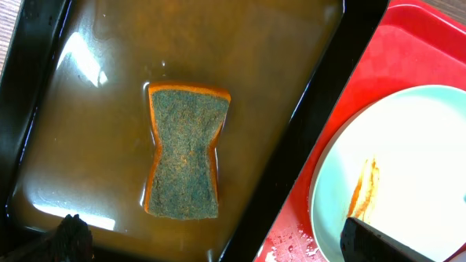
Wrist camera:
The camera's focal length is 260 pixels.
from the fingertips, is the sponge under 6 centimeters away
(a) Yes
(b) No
b

